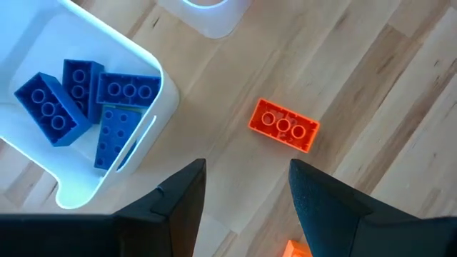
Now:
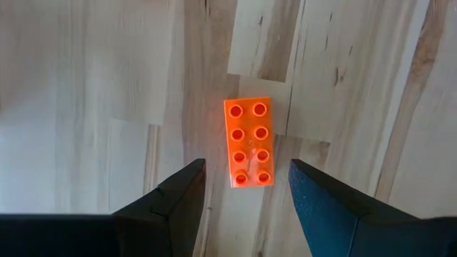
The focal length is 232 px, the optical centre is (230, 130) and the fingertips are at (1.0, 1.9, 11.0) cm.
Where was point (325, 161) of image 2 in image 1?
out of view
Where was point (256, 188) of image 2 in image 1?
out of view
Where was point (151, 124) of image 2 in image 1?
[231, 230]
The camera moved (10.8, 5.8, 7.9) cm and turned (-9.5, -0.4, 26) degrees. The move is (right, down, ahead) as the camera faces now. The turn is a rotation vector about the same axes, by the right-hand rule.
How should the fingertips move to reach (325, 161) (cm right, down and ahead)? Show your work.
In image 1: out of view, so can't triangulate
Depth ~ 18.3 cm
Right of the camera = (x - centre x) * depth / focal length = (325 - 230) * 18.3 / 232 = 7.5 cm
Down from the camera = (y - centre y) * depth / focal length = (161 - 130) * 18.3 / 232 = 2.4 cm
Offset = (right, down, depth) - fingertips = (7.5, 2.4, 18.3) - (1.0, 1.9, 11.0) = (6.5, 0.5, 7.3) cm
Between the fingers? no
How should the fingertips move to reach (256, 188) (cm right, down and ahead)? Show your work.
In image 1: out of view, so can't triangulate
Depth ~ 18.9 cm
Right of the camera = (x - centre x) * depth / focal length = (256 - 230) * 18.9 / 232 = 2.1 cm
Down from the camera = (y - centre y) * depth / focal length = (188 - 130) * 18.9 / 232 = 4.7 cm
Offset = (right, down, depth) - fingertips = (2.1, 4.7, 18.9) - (1.0, 1.9, 11.0) = (1.1, 2.8, 7.9) cm
Between the fingers? no
